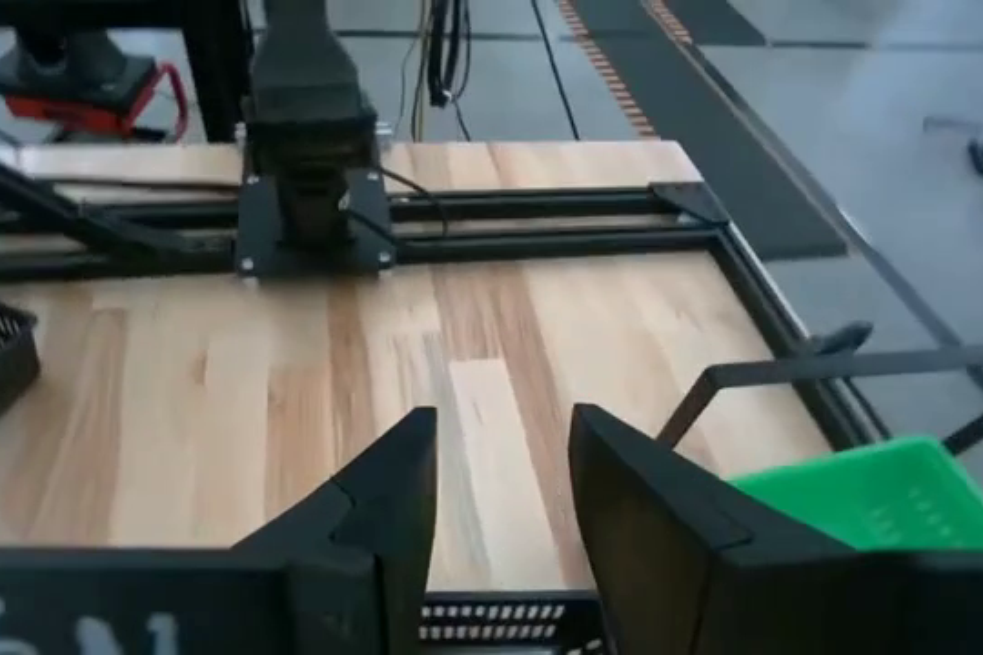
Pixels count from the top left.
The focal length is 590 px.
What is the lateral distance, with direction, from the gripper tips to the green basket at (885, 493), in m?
0.230 m right, roughly.
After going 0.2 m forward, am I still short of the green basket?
no
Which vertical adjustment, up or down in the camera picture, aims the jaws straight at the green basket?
Down, in its own frame.
